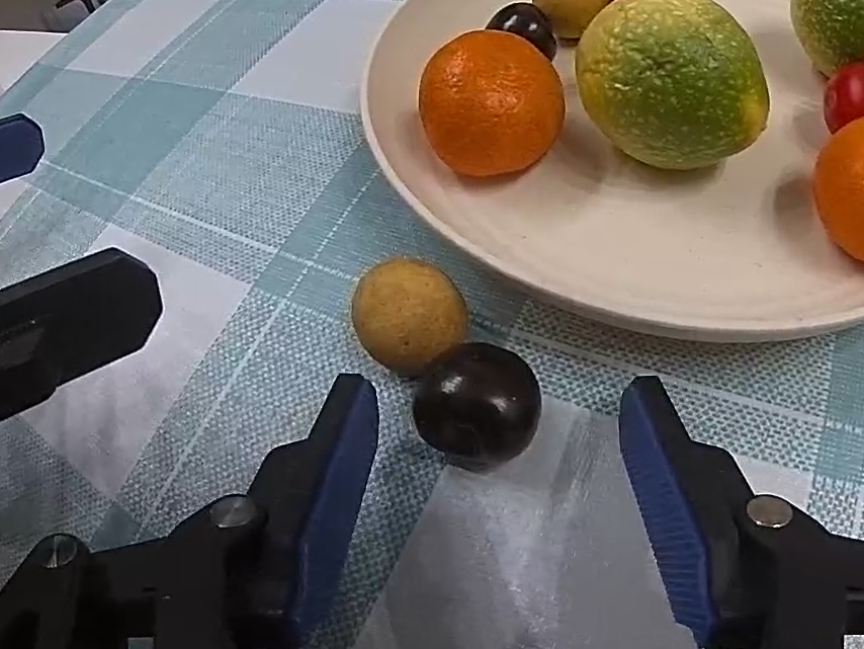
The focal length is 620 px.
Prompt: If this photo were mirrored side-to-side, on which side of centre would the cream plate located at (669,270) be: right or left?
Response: Left.

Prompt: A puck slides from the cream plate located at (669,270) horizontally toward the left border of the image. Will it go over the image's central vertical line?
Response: Yes.

